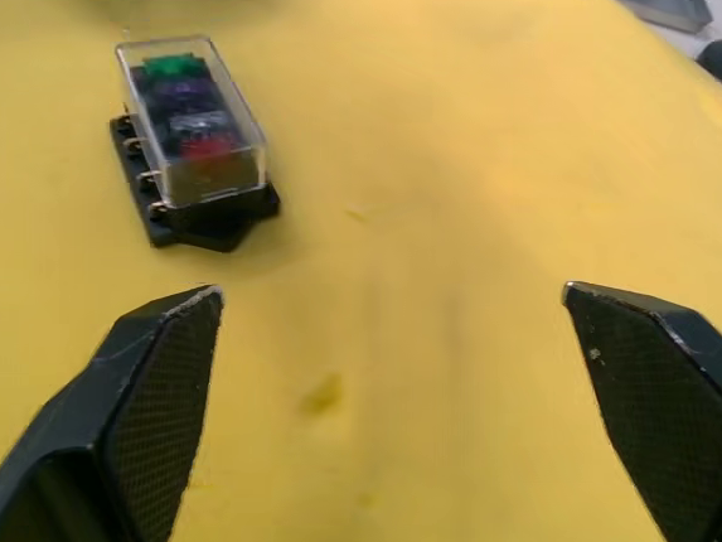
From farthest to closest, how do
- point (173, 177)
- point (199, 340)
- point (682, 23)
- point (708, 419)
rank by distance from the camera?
point (682, 23) > point (173, 177) > point (199, 340) > point (708, 419)

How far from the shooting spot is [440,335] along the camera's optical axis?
17.9cm

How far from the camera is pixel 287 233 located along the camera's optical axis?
191 mm

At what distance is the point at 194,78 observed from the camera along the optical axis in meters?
0.185

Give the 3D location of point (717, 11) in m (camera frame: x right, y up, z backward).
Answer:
(0.334, 0.243, -0.458)

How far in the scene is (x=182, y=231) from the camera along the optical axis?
0.581 feet

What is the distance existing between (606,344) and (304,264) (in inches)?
4.62

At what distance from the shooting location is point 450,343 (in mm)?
177

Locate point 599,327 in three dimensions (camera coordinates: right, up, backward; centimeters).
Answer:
(4.4, -1.0, -9.2)

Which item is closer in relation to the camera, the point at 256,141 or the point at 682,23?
the point at 256,141

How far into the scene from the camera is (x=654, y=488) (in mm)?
76

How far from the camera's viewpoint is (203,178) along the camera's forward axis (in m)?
0.171

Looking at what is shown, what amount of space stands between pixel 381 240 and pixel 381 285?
21 mm

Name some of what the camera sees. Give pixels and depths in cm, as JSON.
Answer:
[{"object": "small fuses", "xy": [189, 115], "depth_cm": 17.6}]

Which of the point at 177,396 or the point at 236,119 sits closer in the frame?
the point at 177,396

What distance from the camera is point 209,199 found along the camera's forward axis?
0.178 meters

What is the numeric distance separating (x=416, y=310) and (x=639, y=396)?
0.107 meters
